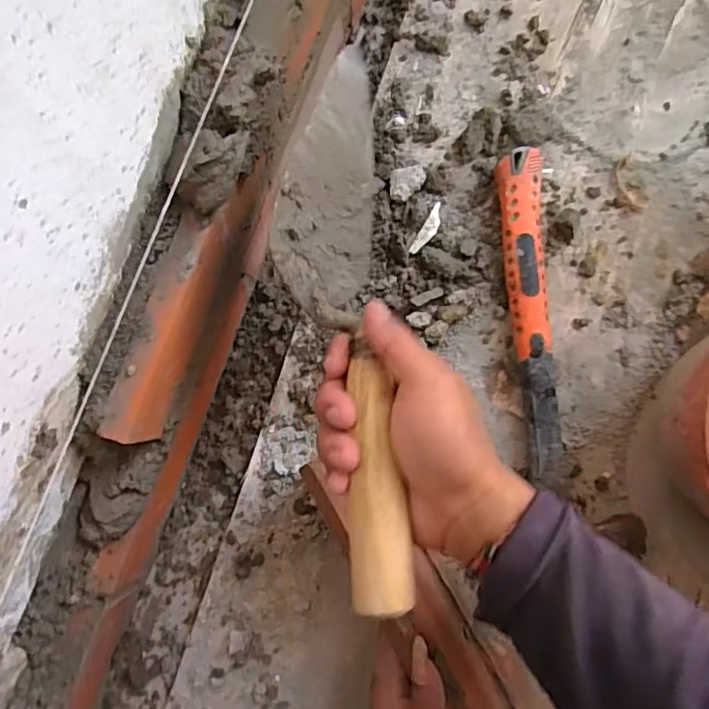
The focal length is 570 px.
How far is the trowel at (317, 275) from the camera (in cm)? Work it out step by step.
Edges: (342, 50), (392, 618)
Real size ≈ 32.3 cm
Size in the image = sqrt((392 - 342)^2 + (618 - 50)^2) = 570 px
Distance = focal length * real size / size in the image = 570 * 32.3 / 570 = 32.3 cm
